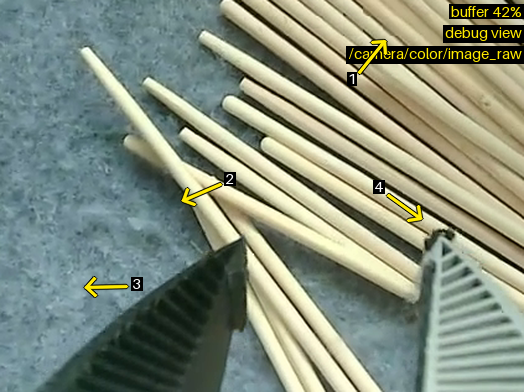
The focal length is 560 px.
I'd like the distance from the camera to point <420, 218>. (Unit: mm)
186 mm
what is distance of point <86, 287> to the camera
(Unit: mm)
194 mm
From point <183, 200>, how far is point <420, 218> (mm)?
80 mm
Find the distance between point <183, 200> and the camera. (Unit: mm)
194 mm
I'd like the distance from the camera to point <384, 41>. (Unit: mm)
191 mm
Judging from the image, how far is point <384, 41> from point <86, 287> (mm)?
133 mm
